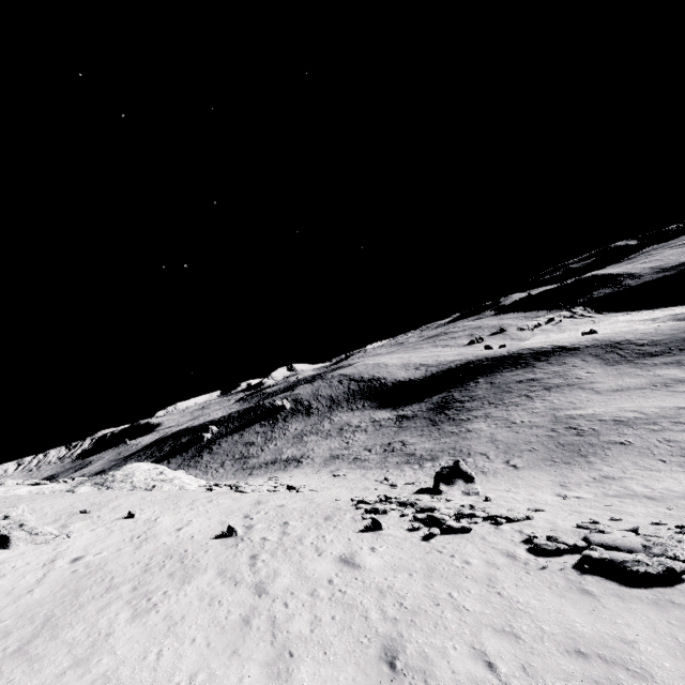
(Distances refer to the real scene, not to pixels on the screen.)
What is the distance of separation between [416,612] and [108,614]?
912cm

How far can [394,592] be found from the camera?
33.7ft

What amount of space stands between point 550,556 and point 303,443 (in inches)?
2521

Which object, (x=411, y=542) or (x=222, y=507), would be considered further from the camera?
(x=222, y=507)

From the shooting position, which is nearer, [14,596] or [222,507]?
[14,596]

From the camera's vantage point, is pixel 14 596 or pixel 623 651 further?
pixel 14 596

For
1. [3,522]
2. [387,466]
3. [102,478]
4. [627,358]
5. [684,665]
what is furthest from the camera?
[627,358]

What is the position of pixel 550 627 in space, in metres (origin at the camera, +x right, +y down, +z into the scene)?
(4.98, 6.83, 8.20)

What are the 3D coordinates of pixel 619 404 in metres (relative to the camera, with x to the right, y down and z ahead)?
(30.07, 6.69, 37.22)

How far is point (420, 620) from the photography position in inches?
353

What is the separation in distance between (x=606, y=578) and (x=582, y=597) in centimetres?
153

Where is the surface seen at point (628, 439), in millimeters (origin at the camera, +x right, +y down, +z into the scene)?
(22792, 7711, 27266)

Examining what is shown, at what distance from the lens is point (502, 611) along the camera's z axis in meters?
8.92

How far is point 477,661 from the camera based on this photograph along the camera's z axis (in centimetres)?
748

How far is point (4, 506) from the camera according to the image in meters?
22.6

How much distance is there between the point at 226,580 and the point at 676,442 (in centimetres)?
3094

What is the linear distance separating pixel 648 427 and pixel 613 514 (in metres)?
16.7

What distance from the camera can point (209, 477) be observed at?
6888cm

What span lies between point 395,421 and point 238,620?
59905 mm

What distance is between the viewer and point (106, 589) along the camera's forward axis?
1175cm

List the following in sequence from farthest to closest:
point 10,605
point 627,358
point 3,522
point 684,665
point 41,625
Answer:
point 627,358 > point 3,522 > point 10,605 > point 41,625 > point 684,665

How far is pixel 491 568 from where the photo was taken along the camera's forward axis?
11117 millimetres

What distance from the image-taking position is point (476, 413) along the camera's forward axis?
165 feet
